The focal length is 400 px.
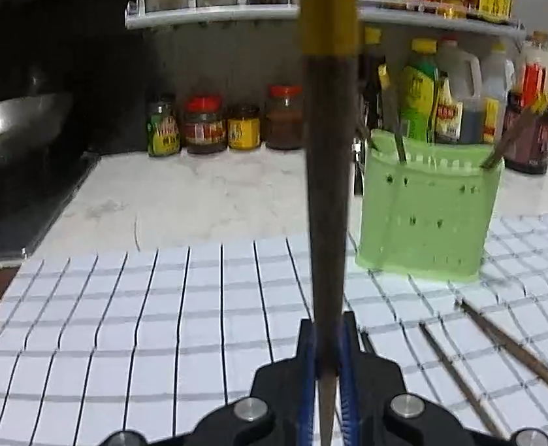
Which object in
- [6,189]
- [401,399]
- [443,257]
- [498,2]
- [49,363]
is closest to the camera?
[401,399]

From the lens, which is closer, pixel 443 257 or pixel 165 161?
pixel 443 257

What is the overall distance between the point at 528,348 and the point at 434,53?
0.671 metres

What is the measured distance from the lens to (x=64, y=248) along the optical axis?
0.498 meters

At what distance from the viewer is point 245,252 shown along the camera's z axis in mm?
474

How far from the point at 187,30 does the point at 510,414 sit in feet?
2.698

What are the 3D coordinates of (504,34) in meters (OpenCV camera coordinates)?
(0.476, -0.408, 0.685)

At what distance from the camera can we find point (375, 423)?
7.3cm

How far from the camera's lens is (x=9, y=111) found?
71.1cm

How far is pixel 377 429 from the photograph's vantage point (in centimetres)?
7.1

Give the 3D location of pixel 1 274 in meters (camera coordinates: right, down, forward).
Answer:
(-0.361, 0.063, 0.438)

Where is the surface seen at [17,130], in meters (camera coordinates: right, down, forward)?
(-0.421, -0.150, 0.548)

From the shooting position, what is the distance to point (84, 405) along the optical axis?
27.1 cm

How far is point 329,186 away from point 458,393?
0.288m

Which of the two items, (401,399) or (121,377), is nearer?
(401,399)

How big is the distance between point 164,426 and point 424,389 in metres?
0.201

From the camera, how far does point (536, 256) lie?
433mm

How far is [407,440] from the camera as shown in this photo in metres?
0.068

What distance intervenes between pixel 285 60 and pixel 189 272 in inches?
21.59

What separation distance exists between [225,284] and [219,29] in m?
0.573

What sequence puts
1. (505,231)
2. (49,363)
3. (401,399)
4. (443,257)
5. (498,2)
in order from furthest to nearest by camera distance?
(498,2) → (505,231) → (443,257) → (49,363) → (401,399)

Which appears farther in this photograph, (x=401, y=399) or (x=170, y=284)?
(x=170, y=284)

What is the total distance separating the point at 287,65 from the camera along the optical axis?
2.646 feet
